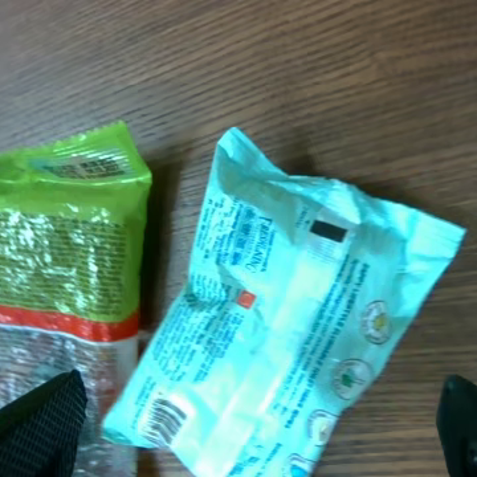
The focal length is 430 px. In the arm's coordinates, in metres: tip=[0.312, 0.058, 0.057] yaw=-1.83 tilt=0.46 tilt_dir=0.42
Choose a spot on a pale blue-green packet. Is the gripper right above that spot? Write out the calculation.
Pale blue-green packet: pixel (322, 259)
Going straight down, the gripper lands at: (293, 349)
Error right in the image ~ 0.008 m
Error up in the image ~ 0.026 m
Image right, in the arm's axes = (cos(yaw), sin(yaw)) = (cos(-1.83), sin(-1.83)) = (-0.256, -0.967)
Image up, in the arm's axes = (-sin(yaw), cos(yaw)) = (0.967, -0.256)
Move = error right * image right + error up * image up = 0.008 * (-0.256, -0.967) + 0.026 * (0.967, -0.256) = (0.023, -0.014) m
New position = tip + move = (0.312, 0.058) + (0.023, -0.014) = (0.335, 0.044) m
Distance to move = sqrt(0.023**2 + (-0.014)**2) = 0.027 m
Lined up (within 0.02 m)? 0.027 >= 0.02, so no
